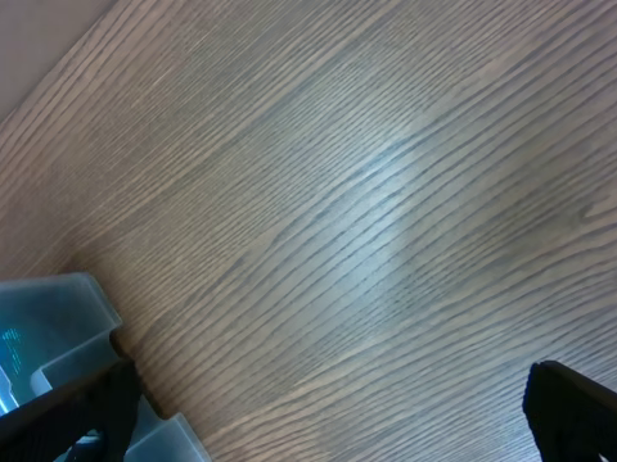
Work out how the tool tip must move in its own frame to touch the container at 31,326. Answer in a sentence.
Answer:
Shift 24.2 cm to the left, 13.7 cm down and 19.5 cm forward.
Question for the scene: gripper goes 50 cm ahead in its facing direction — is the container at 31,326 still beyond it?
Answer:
Nope.
